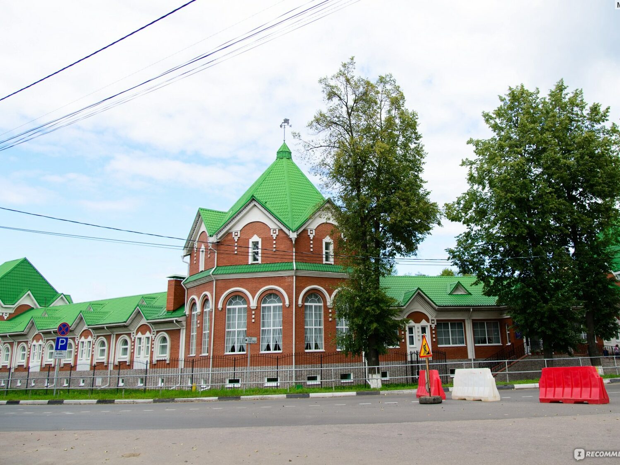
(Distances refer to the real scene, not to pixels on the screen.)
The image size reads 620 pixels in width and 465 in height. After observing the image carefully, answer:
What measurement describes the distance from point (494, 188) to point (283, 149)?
43.8 ft

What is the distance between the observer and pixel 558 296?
85.1 feet

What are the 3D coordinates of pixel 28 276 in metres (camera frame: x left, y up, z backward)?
(30.85, -4.82, -54.86)

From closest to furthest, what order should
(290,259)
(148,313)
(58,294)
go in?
(290,259), (148,313), (58,294)

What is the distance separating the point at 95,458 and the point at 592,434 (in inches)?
322

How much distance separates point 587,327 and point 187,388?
74.4 ft

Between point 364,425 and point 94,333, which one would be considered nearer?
point 364,425

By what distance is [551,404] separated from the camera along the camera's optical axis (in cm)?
1391

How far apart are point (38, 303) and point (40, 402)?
1359 inches

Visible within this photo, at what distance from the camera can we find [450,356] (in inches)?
1255

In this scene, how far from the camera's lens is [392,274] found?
87.2 ft

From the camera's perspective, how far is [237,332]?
1087 inches

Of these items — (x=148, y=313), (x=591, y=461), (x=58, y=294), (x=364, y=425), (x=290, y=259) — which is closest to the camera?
(x=591, y=461)

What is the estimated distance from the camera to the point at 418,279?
115 ft

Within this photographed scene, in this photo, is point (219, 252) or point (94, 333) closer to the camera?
point (219, 252)

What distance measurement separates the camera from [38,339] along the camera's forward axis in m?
44.5

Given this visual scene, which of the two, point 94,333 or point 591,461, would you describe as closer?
point 591,461

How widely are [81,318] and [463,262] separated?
99.8 feet

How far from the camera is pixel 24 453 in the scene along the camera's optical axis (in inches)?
336

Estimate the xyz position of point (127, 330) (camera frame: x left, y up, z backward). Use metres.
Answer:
(13.33, -7.19, -36.72)

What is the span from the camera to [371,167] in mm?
25682

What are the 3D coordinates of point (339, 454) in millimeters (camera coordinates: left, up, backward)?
(-435, -3292, -7485)

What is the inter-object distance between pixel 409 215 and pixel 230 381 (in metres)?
12.6
